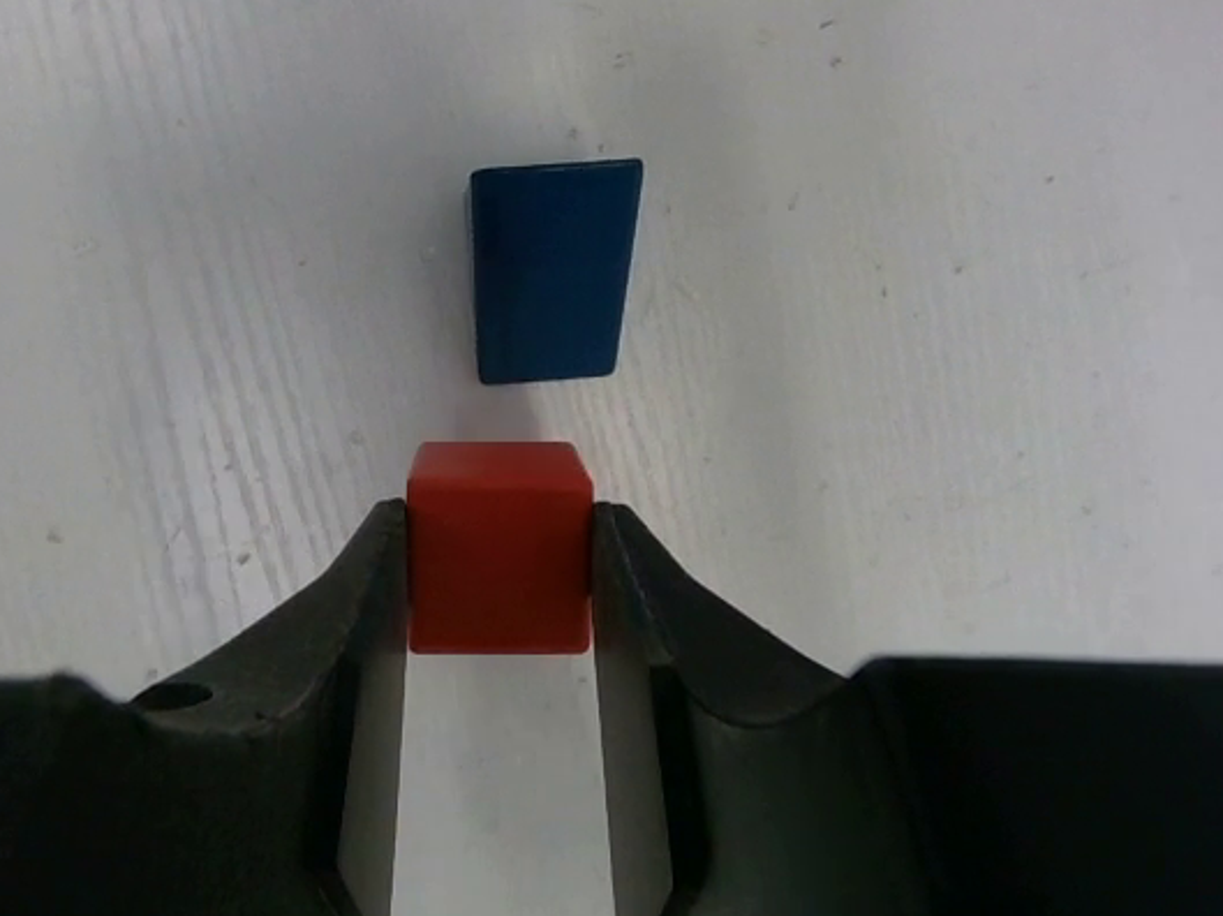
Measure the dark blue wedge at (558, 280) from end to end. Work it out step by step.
Actual size ≈ 4.3 cm
Edges: (553, 164), (564, 379)
Size in pixels = √((564 - 553)² + (379 - 164)²) = 215 px
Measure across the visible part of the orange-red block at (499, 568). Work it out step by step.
Actual size ≈ 3.5 cm
Edges: (499, 442), (499, 653)
Size in pixels = 653 - 442 = 211 px
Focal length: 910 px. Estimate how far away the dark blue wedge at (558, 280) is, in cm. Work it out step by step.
Depth = focal length × actual size / size in pixels = 910 × 4.3 / 215 = 18.2 cm
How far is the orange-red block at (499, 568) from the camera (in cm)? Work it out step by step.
Depth = focal length × actual size / size in pixels = 910 × 3.5 / 211 = 15.1 cm
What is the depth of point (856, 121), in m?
0.18
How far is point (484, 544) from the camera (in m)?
0.14
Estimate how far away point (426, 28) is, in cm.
17.2
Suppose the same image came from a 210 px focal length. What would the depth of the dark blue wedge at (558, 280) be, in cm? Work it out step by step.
Depth = focal length × actual size / size in pixels = 210 × 4.3 / 215 = 4.2 cm
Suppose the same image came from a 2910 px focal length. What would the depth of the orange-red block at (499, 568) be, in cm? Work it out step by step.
Depth = focal length × actual size / size in pixels = 2910 × 3.5 / 211 = 48.3 cm
